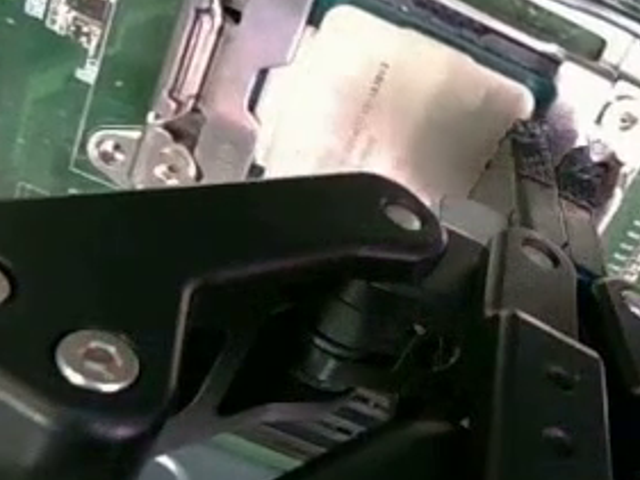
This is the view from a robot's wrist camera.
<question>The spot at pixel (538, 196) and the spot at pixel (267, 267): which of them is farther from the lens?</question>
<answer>the spot at pixel (538, 196)</answer>
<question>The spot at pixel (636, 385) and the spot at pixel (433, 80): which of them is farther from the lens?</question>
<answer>the spot at pixel (433, 80)</answer>
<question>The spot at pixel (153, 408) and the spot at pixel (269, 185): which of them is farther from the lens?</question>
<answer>the spot at pixel (269, 185)</answer>
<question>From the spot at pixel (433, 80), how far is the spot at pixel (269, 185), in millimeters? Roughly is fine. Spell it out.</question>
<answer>fifty-five millimetres</answer>
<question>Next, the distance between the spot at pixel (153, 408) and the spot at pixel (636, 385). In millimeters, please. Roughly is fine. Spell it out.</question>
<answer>fifty-six millimetres</answer>
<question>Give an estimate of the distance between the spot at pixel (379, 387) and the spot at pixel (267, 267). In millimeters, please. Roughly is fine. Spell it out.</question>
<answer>twenty-four millimetres</answer>
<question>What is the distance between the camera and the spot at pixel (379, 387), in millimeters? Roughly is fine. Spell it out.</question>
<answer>one hundred nine millimetres</answer>
